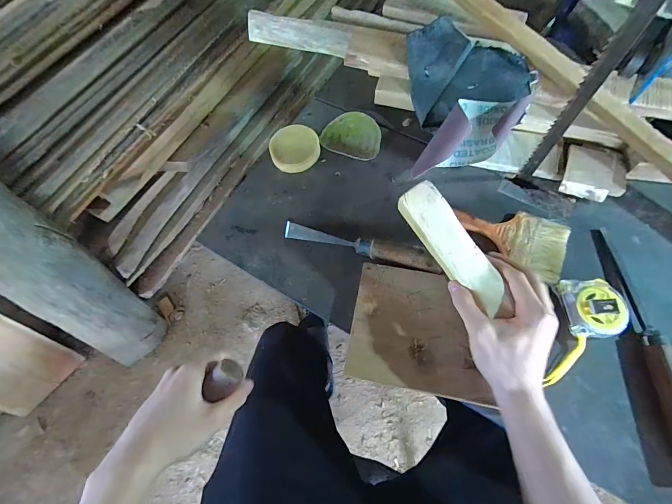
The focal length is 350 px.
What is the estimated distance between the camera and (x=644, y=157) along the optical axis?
1.578 ft

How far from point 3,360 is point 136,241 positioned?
19.06 inches

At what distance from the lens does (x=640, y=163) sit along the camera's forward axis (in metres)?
0.49

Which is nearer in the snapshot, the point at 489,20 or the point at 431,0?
the point at 489,20

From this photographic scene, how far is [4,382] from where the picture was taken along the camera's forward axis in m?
1.04

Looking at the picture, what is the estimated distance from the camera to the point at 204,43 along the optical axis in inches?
48.34

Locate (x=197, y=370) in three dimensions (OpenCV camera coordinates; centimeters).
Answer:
(-13.9, 11.9, 35.7)

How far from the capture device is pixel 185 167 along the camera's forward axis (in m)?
1.24

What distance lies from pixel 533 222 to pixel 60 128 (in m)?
1.28

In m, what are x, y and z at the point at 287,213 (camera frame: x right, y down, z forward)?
(-0.072, -0.058, 0.529)

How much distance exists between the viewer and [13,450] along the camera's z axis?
42.08 inches

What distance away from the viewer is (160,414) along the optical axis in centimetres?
33.4

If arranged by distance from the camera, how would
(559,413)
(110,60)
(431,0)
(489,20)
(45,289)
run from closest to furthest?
(559,413), (489,20), (431,0), (45,289), (110,60)

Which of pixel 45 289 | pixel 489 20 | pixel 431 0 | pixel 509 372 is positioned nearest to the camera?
pixel 509 372

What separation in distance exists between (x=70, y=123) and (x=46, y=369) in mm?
763

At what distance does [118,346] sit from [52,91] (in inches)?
30.91

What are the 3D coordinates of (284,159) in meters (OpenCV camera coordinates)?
(-0.081, -0.144, 0.552)

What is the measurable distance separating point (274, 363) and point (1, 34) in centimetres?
115.0

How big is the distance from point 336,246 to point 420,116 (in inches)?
9.88

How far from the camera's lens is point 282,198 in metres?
0.54

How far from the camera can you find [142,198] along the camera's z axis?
46.92 inches

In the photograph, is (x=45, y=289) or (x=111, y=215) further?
(x=111, y=215)

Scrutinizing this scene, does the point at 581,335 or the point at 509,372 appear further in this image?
the point at 581,335
